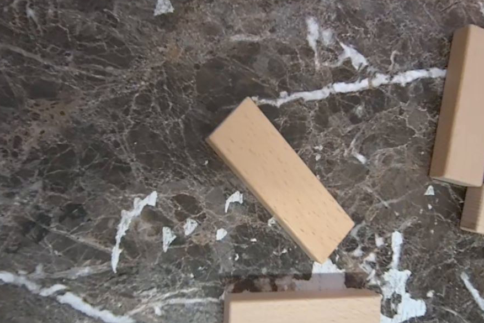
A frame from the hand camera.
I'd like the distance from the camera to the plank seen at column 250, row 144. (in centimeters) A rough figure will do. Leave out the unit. 19
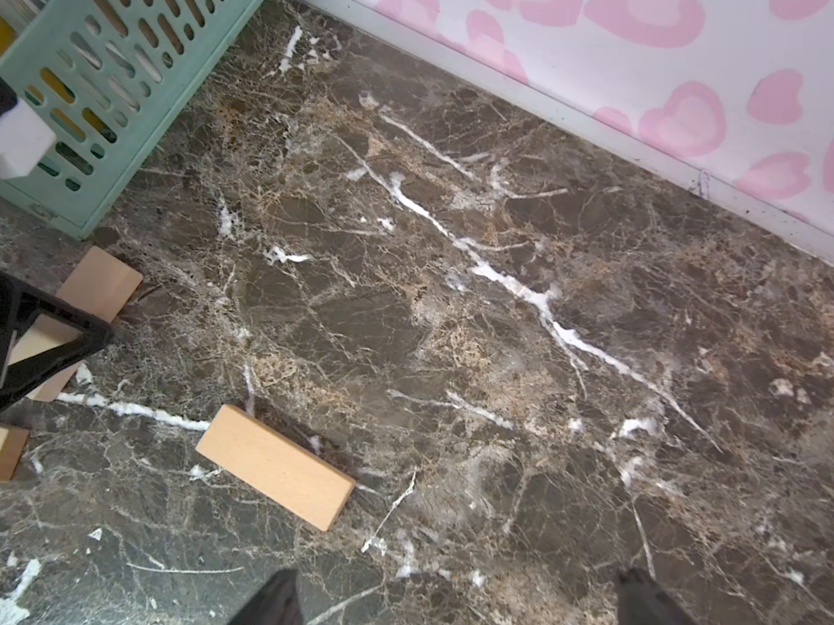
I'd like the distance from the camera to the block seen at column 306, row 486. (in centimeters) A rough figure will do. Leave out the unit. 25
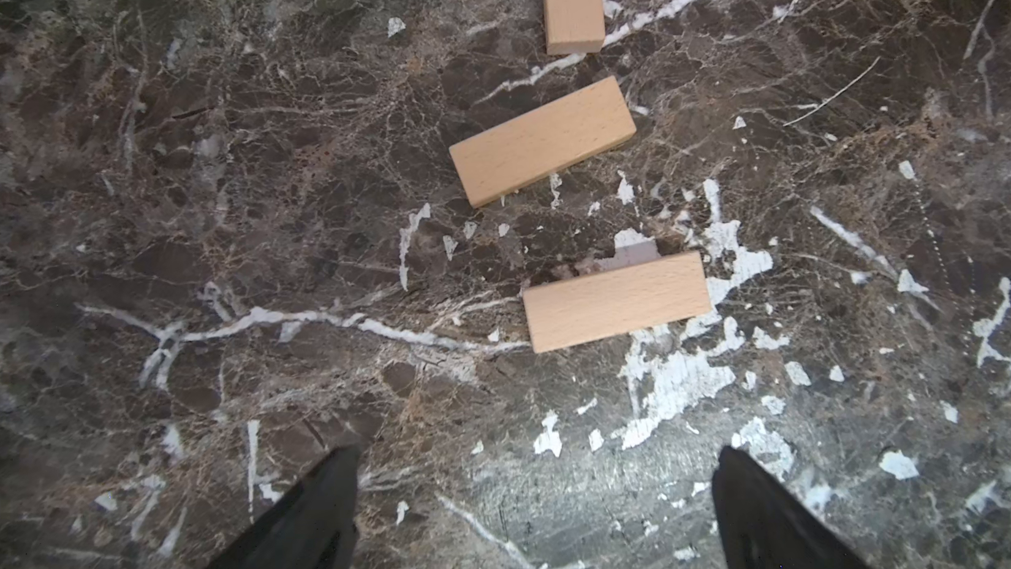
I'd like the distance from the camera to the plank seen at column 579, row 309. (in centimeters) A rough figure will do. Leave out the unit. 20
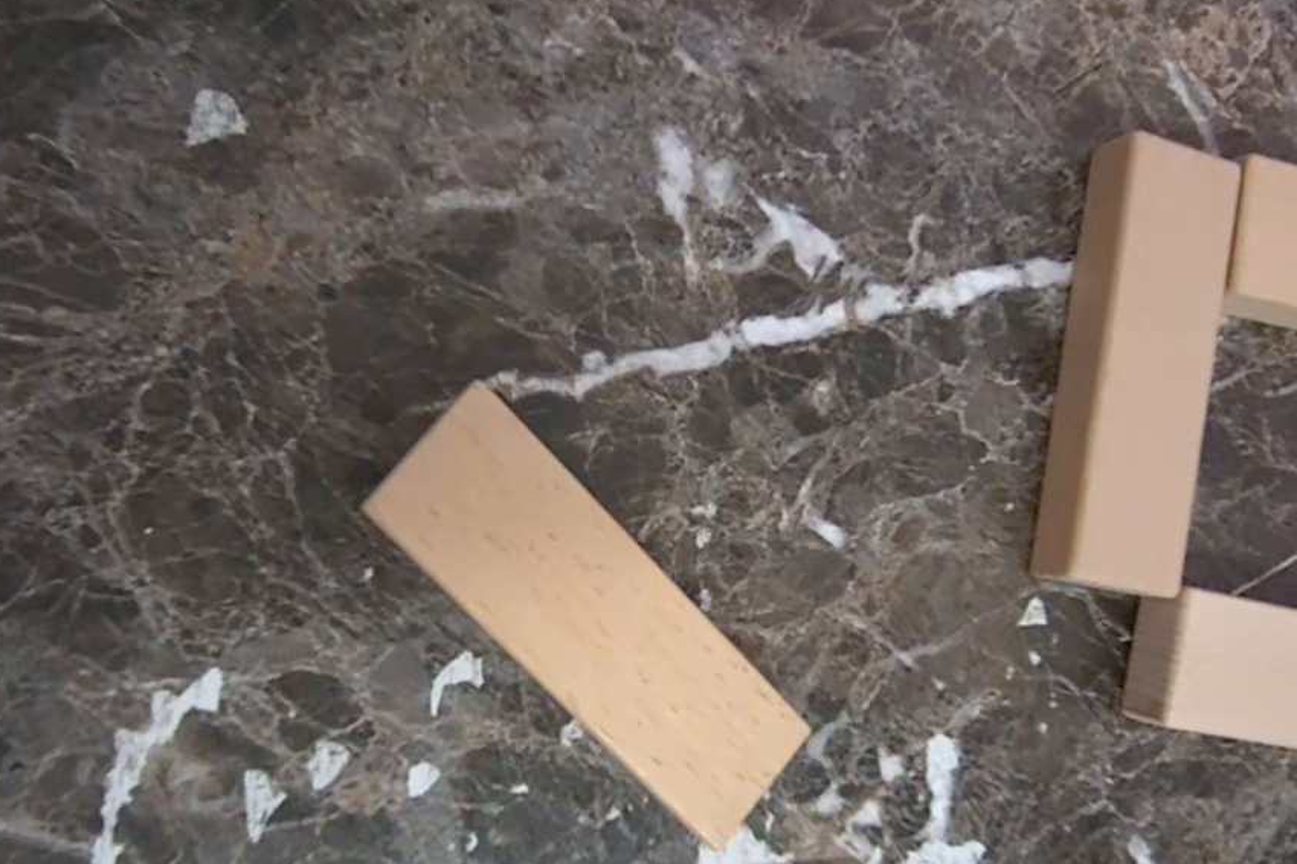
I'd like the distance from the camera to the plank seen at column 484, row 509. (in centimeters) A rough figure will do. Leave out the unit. 18
